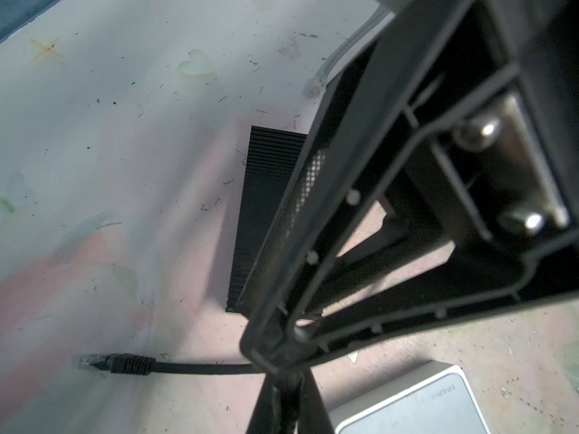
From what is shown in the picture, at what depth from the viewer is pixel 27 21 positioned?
0.26m

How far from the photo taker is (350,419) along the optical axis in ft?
0.49

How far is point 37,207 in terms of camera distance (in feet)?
0.62

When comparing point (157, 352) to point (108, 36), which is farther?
point (108, 36)

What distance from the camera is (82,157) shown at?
0.21 metres

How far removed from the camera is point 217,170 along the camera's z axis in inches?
8.69

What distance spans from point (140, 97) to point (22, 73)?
105 mm

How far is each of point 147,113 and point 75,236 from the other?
4.64 inches

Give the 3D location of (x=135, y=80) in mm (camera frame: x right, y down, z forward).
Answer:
(-148, -122, 243)

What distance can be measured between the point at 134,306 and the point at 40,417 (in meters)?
0.08

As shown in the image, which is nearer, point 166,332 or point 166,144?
point 166,332

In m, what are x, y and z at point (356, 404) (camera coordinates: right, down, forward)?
(0.048, 0.124, 0.163)

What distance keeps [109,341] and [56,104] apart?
20.4 centimetres

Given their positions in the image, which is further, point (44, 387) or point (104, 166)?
point (104, 166)

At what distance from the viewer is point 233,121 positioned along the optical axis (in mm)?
241

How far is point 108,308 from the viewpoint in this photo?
0.563 ft

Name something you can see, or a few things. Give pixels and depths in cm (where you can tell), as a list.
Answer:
- plug [114,364]: 15.6 cm
- switch [264,195]

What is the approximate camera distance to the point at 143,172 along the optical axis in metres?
0.21
